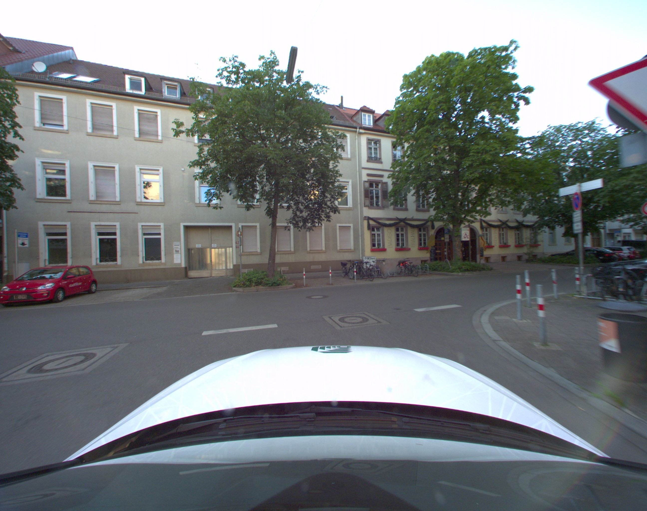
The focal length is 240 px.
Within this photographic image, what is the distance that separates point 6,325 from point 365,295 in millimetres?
9848

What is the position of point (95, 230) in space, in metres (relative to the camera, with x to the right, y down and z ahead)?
(-14.46, -1.43, 15.06)

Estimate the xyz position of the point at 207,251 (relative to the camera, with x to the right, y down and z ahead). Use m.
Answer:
(-8.69, -0.19, 17.42)

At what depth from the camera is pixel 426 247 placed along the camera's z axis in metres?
22.3

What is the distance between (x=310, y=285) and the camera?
1279cm

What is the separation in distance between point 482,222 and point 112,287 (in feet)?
99.9

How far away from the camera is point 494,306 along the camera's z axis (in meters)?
6.62

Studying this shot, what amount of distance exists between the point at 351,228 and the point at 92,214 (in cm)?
1730

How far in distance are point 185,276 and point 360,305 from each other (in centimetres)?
1417

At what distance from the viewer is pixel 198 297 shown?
9958 millimetres

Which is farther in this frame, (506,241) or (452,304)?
(506,241)

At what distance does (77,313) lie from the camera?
24.8 ft

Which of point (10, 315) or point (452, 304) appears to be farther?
point (10, 315)

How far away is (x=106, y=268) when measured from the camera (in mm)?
15109

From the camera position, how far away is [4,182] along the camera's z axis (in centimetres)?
969

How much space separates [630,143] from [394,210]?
19.5m

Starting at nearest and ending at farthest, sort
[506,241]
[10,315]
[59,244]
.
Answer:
[10,315] → [59,244] → [506,241]

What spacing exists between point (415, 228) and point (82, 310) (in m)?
22.0

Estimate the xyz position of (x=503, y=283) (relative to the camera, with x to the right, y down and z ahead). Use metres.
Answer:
(7.83, 1.30, 10.81)

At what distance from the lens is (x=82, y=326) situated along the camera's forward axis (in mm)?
5795

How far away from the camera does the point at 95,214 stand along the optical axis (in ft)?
49.2

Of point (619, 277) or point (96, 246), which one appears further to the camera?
point (96, 246)

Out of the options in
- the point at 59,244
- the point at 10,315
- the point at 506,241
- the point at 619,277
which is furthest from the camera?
the point at 506,241
